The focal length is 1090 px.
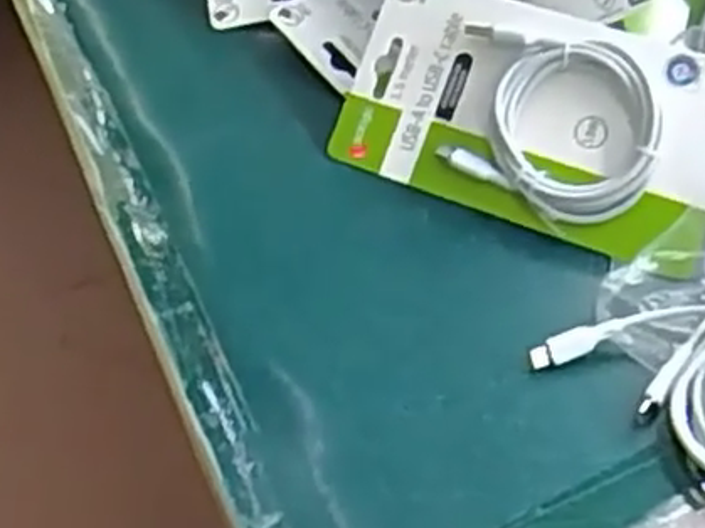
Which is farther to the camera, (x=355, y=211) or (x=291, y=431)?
(x=355, y=211)

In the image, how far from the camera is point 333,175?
524 millimetres

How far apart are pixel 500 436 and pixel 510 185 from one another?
4.91 inches

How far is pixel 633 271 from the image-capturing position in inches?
18.32

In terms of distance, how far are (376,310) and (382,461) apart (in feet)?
0.256

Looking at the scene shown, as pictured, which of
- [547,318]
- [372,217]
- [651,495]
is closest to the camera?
[651,495]

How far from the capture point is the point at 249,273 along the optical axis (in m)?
0.495

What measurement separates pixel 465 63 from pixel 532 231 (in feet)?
0.286

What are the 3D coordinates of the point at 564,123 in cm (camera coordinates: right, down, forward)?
(9.8, -6.5, 49.5)

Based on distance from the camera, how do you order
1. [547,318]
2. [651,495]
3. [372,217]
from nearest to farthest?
[651,495], [547,318], [372,217]

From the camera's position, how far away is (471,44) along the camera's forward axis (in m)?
0.506

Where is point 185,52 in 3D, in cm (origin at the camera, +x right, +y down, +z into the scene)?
(-9.2, -11.8, 60.3)

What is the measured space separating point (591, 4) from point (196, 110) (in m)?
0.213

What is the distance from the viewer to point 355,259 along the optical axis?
1.626 ft

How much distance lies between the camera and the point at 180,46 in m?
0.608

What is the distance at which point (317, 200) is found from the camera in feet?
1.702

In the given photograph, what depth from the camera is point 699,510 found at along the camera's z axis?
15.80 inches

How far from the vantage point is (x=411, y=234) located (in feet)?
1.638

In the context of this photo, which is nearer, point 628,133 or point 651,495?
point 651,495

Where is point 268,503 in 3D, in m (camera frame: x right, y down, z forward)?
(-0.030, 0.086, 0.406)

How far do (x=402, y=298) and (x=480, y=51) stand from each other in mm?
126

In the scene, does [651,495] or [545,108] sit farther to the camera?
[545,108]

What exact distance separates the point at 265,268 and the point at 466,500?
0.487ft
